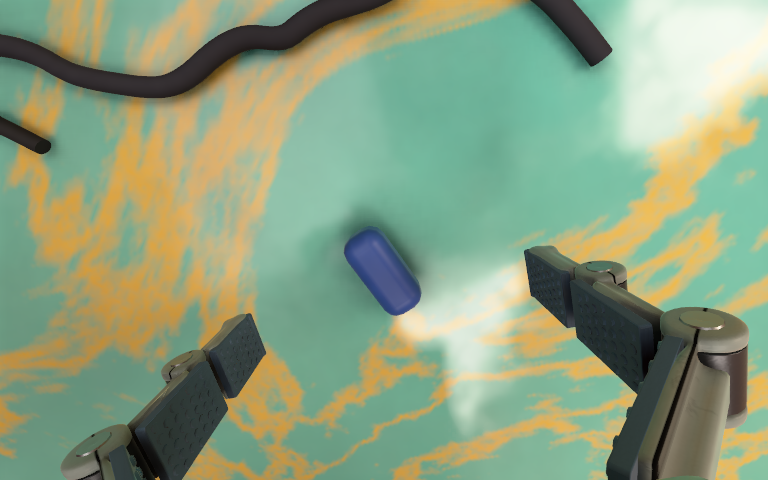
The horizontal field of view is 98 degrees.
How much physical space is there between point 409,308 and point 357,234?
57 mm

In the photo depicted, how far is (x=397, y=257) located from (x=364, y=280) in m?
0.025

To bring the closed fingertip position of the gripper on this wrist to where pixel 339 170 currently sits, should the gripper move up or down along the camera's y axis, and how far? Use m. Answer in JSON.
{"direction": "up", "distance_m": 0.076}

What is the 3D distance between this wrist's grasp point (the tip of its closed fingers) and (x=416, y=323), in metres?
0.079

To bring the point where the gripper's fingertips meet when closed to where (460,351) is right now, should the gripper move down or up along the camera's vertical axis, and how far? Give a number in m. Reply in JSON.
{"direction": "down", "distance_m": 0.050}

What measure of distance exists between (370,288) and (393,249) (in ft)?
0.092

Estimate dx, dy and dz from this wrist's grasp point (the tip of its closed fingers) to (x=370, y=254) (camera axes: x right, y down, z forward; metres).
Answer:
(-0.010, -0.024, 0.029)

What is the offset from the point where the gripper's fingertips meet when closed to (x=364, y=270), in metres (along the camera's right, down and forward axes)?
(-0.014, -0.014, 0.032)

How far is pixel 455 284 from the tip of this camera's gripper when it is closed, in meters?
0.079

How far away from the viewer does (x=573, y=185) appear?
211mm

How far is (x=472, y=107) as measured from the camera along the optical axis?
0.200 metres

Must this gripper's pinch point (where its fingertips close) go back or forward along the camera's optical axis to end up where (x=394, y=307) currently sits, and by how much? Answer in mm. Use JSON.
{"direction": "forward", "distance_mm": 38}

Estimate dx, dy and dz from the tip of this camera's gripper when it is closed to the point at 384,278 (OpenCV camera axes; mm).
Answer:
(-2, -9, 33)

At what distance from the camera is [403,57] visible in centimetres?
19.4

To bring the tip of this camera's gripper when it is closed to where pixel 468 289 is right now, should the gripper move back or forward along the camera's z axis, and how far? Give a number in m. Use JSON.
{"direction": "forward", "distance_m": 0.063}

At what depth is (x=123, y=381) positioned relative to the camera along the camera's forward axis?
25.7 centimetres

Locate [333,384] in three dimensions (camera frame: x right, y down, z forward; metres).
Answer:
(-0.039, 0.110, 0.253)

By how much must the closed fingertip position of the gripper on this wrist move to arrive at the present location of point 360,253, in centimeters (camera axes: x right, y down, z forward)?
(-1.6, -2.4, 2.9)

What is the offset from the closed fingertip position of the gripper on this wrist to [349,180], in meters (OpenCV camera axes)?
(-0.024, -0.070, 0.046)

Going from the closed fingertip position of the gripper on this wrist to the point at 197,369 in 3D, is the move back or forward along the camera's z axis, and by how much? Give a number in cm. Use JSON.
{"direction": "back", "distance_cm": 4.1}
